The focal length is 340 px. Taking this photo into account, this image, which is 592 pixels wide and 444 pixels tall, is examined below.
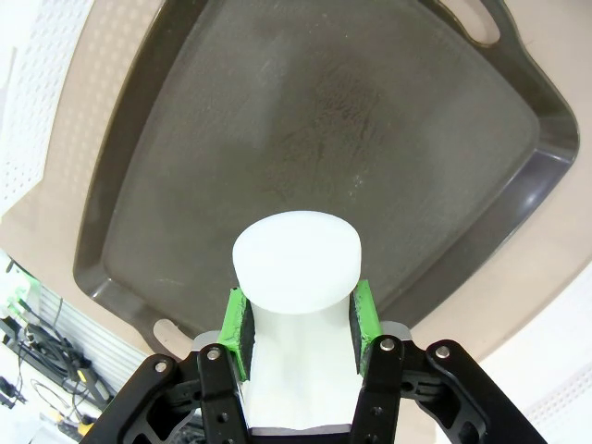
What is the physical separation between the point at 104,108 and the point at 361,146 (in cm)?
20.4

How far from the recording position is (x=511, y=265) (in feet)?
0.861

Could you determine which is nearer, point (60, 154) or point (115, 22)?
point (115, 22)

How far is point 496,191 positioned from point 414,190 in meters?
0.068

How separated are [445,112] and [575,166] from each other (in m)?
0.134

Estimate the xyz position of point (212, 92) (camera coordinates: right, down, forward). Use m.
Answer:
(-0.059, -0.095, 0.215)

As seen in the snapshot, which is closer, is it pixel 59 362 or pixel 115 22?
pixel 115 22

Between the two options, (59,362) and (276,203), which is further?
(59,362)

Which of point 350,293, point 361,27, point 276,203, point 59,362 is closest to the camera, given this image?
point 350,293

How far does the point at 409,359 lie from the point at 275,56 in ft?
0.629

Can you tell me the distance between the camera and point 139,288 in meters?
0.318

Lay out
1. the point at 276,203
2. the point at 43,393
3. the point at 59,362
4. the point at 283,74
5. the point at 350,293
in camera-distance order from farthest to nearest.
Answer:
the point at 43,393, the point at 59,362, the point at 276,203, the point at 283,74, the point at 350,293

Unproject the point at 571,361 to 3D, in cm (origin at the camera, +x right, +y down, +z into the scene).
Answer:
(37.6, 18.1, 32.5)

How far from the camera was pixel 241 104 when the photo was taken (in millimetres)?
218

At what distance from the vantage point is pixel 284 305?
0.398 ft

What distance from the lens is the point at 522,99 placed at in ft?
0.625

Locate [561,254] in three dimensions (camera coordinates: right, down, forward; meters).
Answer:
(0.252, 0.024, 0.251)

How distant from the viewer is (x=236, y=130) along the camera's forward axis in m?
0.228

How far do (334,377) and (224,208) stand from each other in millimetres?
165

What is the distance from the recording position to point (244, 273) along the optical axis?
0.131m

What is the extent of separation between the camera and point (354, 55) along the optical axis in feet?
0.640

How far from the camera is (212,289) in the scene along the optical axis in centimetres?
30.6

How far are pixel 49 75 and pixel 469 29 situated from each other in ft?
0.996
